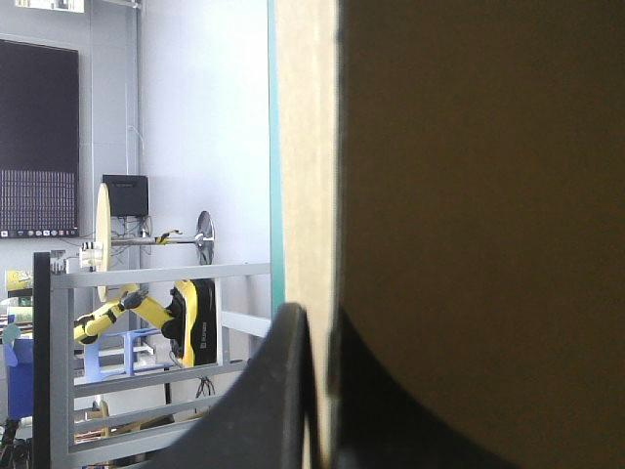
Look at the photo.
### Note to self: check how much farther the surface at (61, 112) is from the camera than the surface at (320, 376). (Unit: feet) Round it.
14

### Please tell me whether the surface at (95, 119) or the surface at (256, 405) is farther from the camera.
surface at (95, 119)

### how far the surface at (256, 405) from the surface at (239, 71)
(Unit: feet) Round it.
9

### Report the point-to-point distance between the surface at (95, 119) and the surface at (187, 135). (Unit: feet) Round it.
5

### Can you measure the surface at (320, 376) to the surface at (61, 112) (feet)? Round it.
16

